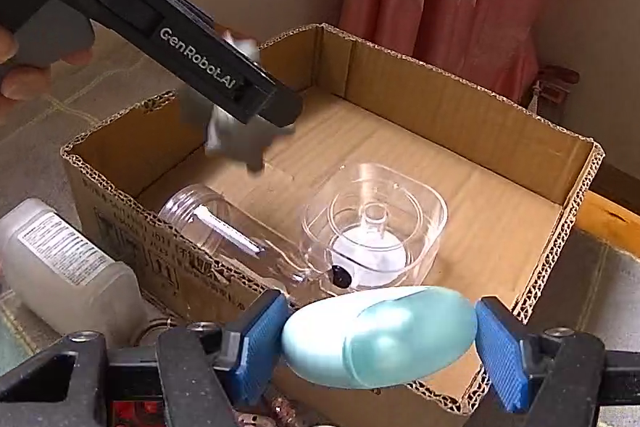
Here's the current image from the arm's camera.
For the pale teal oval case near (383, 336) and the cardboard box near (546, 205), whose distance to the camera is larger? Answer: cardboard box
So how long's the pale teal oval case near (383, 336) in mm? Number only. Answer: 46
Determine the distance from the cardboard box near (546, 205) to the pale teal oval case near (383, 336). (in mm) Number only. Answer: 320
